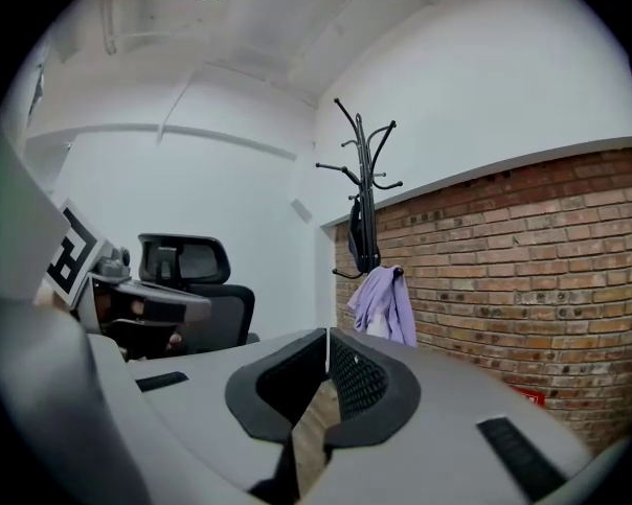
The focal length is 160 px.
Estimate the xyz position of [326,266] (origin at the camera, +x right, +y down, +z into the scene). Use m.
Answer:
(0.095, 0.118, 1.360)

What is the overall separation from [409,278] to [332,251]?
735 mm

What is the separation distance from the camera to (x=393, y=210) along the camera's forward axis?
2.922 ft

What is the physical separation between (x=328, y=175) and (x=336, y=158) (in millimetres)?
157

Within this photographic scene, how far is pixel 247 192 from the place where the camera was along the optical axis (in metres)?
1.20

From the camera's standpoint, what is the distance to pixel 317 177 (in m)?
1.42

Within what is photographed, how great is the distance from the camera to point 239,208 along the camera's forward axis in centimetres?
116.0

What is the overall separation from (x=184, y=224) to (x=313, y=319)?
123.0cm

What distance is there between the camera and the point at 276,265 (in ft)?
4.18

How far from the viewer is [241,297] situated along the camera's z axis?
509 millimetres

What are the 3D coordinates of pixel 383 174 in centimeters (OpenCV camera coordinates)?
(32.7, -38.6, 68.8)

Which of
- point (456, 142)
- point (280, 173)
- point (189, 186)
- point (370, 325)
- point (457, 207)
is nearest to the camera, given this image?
point (370, 325)

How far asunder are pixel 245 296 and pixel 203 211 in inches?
35.33

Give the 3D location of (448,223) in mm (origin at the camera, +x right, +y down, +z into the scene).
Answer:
(632, -142, 611)

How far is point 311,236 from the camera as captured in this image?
135.9 centimetres

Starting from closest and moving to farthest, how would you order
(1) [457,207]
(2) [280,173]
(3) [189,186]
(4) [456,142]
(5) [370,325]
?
(5) [370,325] → (4) [456,142] → (1) [457,207] → (3) [189,186] → (2) [280,173]

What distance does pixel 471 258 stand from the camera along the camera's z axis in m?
0.52

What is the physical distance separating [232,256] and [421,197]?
129.3 cm

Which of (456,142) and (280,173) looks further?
(280,173)

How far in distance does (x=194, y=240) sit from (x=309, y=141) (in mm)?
1623

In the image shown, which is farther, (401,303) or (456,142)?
(456,142)

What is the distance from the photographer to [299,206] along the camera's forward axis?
4.427 ft

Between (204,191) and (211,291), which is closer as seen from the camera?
(211,291)
